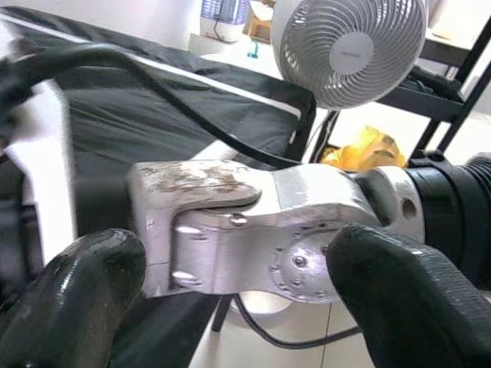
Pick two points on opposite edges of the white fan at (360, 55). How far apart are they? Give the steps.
True size ≈ 26.2 cm
Edges: (275, 55), (418, 55)
Size in the image = 418 - 275 = 143 px
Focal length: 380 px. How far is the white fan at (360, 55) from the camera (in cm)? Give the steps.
Depth = focal length · true size / size in the image = 380 · 26.2 / 143 = 69.6 cm
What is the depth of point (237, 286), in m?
0.165
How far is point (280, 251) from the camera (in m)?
0.157
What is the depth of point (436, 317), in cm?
6.4
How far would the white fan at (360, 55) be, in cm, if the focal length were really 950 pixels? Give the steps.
Depth = focal length · true size / size in the image = 950 · 26.2 / 143 = 174.1 cm
